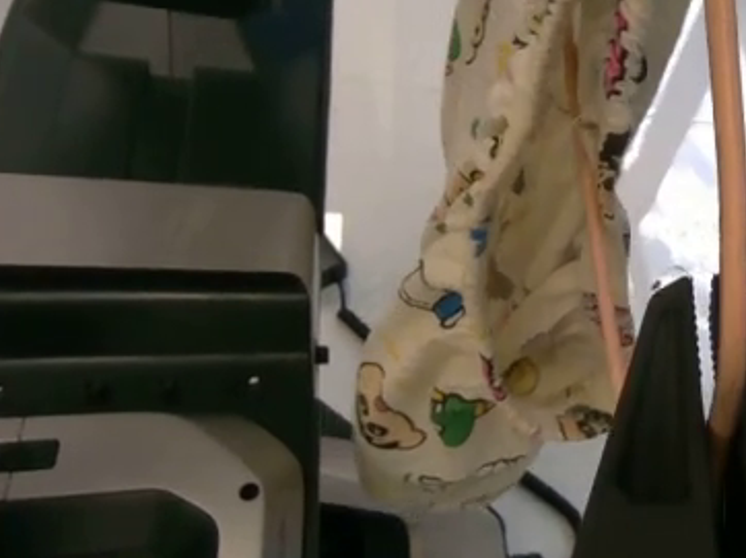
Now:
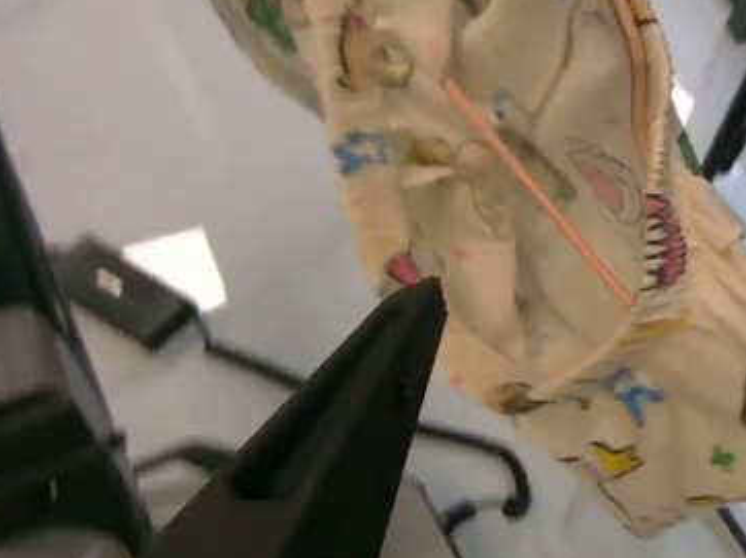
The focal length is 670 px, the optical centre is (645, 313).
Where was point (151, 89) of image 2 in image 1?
[381, 74]
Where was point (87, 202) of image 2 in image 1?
hidden
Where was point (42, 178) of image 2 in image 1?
hidden
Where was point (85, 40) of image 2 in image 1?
[345, 19]
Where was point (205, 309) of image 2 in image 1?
[350, 281]
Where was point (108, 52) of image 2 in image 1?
[359, 34]
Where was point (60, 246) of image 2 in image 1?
hidden
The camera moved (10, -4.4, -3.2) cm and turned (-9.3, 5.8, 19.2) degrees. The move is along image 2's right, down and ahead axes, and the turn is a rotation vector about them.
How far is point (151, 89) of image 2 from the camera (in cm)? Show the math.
Match in image 1: (381, 74)
Lens distortion: too large to triangulate
Depth by eye: about 124.7 cm
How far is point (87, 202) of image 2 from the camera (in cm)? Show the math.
Match in image 1: hidden, so can't triangulate
Depth by eye: about 111.9 cm
